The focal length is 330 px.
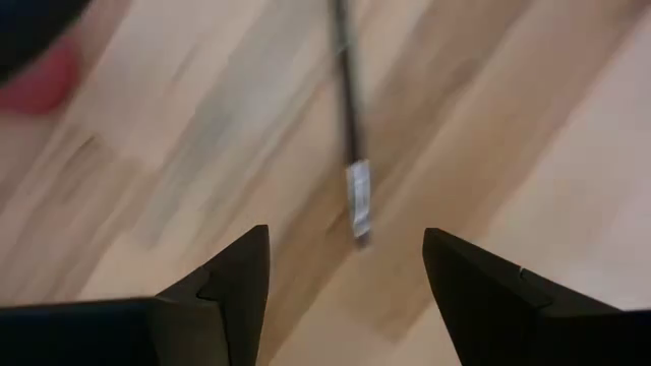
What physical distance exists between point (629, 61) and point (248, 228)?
0.174 metres

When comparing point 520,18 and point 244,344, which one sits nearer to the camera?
point 244,344

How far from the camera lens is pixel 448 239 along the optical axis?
0.094 meters

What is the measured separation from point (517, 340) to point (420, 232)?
81 mm

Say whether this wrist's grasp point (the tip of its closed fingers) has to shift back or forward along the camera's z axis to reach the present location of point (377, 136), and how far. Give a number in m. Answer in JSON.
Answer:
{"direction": "forward", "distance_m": 0.028}

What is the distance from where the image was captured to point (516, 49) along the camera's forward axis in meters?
0.134

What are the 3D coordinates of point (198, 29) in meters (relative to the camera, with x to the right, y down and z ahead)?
(-0.052, -0.063, 0.132)

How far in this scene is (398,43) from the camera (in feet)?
0.438

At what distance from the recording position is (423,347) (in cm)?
14.9

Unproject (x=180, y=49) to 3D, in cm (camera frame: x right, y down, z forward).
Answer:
(-6.0, -5.6, 13.3)

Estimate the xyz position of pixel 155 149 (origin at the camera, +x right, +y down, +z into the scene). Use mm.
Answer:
(-72, -15, 137)

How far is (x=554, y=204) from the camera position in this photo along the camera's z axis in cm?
14.2

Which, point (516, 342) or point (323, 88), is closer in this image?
point (516, 342)

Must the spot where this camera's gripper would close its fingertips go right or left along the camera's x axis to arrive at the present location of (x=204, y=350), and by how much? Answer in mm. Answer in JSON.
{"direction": "left", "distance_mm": 29}

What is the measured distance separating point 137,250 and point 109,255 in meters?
0.013

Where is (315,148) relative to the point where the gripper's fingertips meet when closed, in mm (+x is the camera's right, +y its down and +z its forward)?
(-15, -35, 29)

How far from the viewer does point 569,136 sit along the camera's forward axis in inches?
5.47

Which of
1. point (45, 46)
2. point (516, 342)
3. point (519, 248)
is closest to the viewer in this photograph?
point (516, 342)

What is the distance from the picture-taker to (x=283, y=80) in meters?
0.135

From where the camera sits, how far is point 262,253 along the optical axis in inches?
3.26

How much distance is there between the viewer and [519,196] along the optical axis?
0.142 meters

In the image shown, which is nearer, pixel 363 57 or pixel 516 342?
pixel 516 342

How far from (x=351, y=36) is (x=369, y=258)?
3.69 inches

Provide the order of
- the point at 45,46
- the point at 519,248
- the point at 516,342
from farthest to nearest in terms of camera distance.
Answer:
the point at 519,248 → the point at 45,46 → the point at 516,342

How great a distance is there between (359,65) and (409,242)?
0.255ft

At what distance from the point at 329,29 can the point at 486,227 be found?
0.350 feet

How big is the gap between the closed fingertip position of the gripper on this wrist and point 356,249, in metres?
0.035
